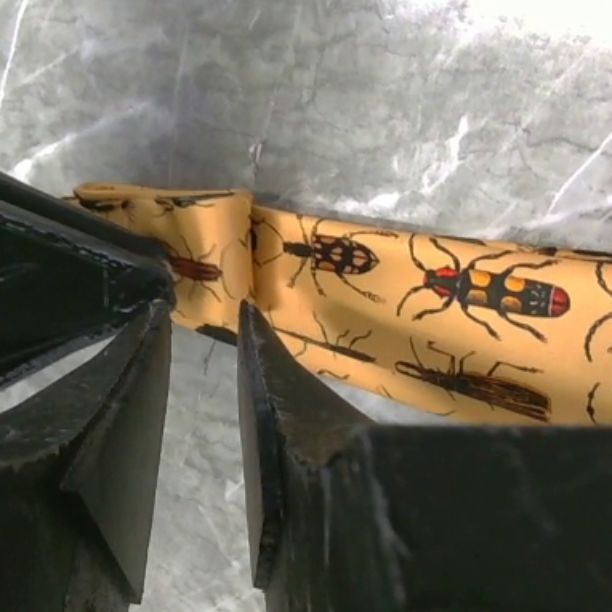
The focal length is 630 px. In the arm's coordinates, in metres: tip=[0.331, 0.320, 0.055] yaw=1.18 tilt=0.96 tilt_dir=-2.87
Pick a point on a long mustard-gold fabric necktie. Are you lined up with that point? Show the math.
Long mustard-gold fabric necktie: pixel (476, 330)
Where the gripper would land if lowered vertically: (278, 296)
Offset right in the image ≈ 0.054 m
Offset up in the image ≈ 0.003 m
Image right, in the arm's axes = (cos(yaw), sin(yaw)) = (cos(1.18), sin(1.18)) = (0.381, 0.925)
Image up, in the arm's axes = (-sin(yaw), cos(yaw)) = (-0.925, 0.381)
Move = offset right · image right + offset up · image up = 0.054 · (0.381, 0.925) + 0.003 · (-0.925, 0.381) = (0.018, 0.051) m
Goal = tip + move = (0.331, 0.320) + (0.018, 0.051) = (0.349, 0.371) m
Distance to move = √(0.018² + 0.051²) = 0.054 m
Lined up (within 0.02 m)? 0.054 ≥ 0.02, so no
